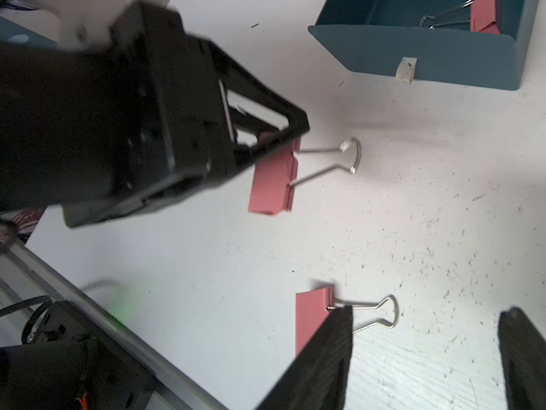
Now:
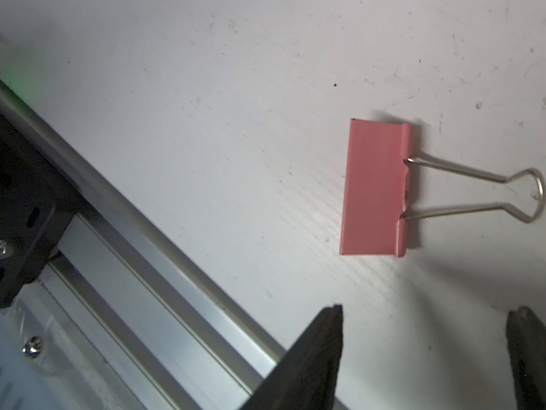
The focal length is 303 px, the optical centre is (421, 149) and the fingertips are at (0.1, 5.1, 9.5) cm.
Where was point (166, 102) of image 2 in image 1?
[205, 304]
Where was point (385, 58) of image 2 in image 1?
[316, 250]
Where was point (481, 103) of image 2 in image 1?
[364, 264]
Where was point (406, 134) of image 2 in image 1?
[325, 294]
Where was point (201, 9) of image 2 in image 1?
[222, 242]
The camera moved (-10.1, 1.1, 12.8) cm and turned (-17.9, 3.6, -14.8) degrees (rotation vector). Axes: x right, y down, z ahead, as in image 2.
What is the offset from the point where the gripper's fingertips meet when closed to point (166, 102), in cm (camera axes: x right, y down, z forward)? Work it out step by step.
Match in image 1: (205, 304)
Lens distortion: small, but non-square pixels can throw off triangulation
Depth ~ 16.8 cm
Right of the camera ~ -14.2 cm
Down from the camera ~ -2.4 cm
Offset = (right, down, depth) - fingertips = (-14.2, -2.4, 16.8) - (0.1, 5.1, 9.5) = (-14.3, -7.5, 7.3) cm
Between the fingers? no
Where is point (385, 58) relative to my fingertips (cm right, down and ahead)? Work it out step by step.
Match in image 1: (316, 250)
Lens distortion: small
Corrected for the turn = (316, 250) rotated by (17.9, -3.6, 14.8) degrees = (289, 122)
Disparity in x = 289 - 385 = -96 px
Pixels from centre = 289 - 421 = -132 px
Depth = (focal length * move right - pixels from centre * move ahead) / disparity = (303 * (-10.1) - (-132) * 12.8) / (-96) = (-3060.3 - (-1689.6)) / (-96) = -1370.7 / (-96) = 14.3 cm
Right of the camera ~ -1.7 cm
Down from the camera ~ -4.0 cm
Offset = (right, down, depth) - fingertips = (-1.7, -4.0, 14.3) - (0.1, 5.1, 9.5) = (-1.8, -9.1, 4.8) cm
Between the fingers? no
